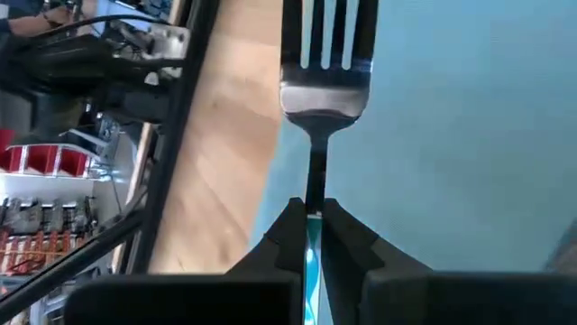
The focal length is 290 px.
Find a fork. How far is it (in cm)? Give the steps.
Location: (323, 90)
Edges: (282, 104), (364, 108)
Span in the image = √((364 - 282)² + (108 - 104)²) = 82 px
True span ≈ 2.5 cm
Depth = focal length · true span / span in the image = 290 · 2.5 / 82 = 8.8 cm
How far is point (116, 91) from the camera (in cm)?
31.0
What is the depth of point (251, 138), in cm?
22.1
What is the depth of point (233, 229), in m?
0.227
